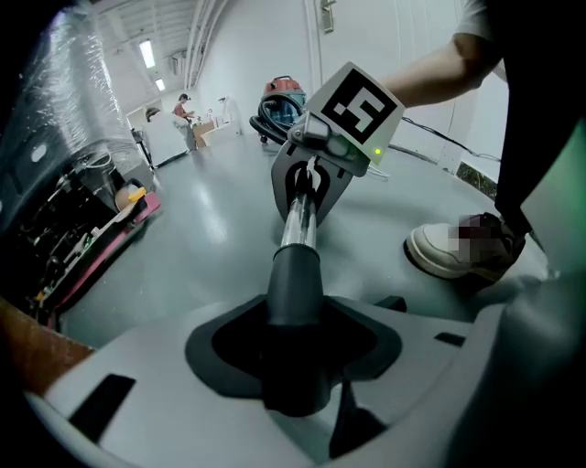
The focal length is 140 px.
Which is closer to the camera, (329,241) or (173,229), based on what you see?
(329,241)

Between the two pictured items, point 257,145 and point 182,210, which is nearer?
point 182,210

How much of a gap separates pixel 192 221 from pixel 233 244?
0.560 ft

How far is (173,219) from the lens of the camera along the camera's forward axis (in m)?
0.336

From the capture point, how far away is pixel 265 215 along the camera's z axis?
312 millimetres

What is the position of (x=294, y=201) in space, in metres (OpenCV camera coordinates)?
(0.003, -0.036, 0.170)

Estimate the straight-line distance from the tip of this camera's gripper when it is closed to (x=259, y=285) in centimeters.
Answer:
10.6

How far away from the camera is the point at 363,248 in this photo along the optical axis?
0.748 feet

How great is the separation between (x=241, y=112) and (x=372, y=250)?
2.944 metres

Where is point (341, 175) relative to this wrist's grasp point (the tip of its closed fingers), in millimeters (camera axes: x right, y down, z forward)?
(54, -124, 53)

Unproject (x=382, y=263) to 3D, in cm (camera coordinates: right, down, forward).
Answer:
(14.9, 5.6, 20.3)

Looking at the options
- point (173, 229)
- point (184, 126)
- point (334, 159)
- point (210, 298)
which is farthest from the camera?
point (184, 126)

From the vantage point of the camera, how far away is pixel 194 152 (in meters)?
1.260

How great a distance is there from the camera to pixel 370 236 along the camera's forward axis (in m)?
0.245

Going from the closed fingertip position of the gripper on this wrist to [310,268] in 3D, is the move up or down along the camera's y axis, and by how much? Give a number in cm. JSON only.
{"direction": "up", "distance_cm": 2.5}

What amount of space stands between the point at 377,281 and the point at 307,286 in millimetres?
156

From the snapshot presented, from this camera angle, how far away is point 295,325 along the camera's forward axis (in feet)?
0.224

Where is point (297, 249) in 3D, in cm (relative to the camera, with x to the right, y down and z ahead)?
(0.4, 1.6, 10.8)

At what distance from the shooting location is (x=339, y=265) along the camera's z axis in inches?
8.22

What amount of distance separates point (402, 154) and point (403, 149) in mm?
81

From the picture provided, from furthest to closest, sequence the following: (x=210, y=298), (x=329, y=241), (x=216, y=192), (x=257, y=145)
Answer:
(x=257, y=145), (x=216, y=192), (x=329, y=241), (x=210, y=298)

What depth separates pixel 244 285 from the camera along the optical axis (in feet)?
0.640

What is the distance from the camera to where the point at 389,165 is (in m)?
0.498

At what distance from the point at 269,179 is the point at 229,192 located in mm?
139

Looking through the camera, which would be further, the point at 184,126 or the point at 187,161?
the point at 184,126

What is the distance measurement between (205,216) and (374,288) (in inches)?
15.79

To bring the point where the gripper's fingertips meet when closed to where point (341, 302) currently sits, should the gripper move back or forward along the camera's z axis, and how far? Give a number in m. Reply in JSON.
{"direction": "back", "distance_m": 0.029}
